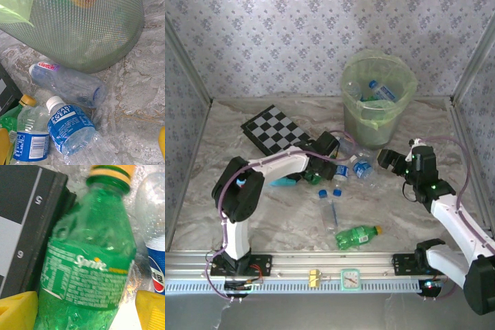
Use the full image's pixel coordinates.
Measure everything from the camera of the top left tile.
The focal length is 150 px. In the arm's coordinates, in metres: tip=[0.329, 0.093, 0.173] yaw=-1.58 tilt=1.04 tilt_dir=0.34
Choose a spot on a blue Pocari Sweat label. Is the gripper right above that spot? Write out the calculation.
Blue Pocari Sweat label: at (69, 125)
Where the gripper would land: (140, 148)
Offset right in the picture ≈ -0.079 m
Offset up in the picture ≈ 0.032 m
Picture right, in the arm's axes = (cos(yaw), sin(yaw)) = (cos(-1.58), sin(-1.58)) = (-0.009, -1.000)
Picture up, in the arm's axes = (-sin(yaw), cos(yaw)) = (1.000, -0.009)
Move = offset right × picture right + offset up × picture up = -0.079 × (-0.009, -1.000) + 0.032 × (1.000, -0.009) = (0.033, 0.079) m
New position = tip + move = (0.329, 0.093) + (0.033, 0.079) = (0.362, 0.172) m
Distance to move = √(0.033² + 0.079²) = 0.086 m
Lined up (within 0.02 m)? 0.086 ≥ 0.02, so no
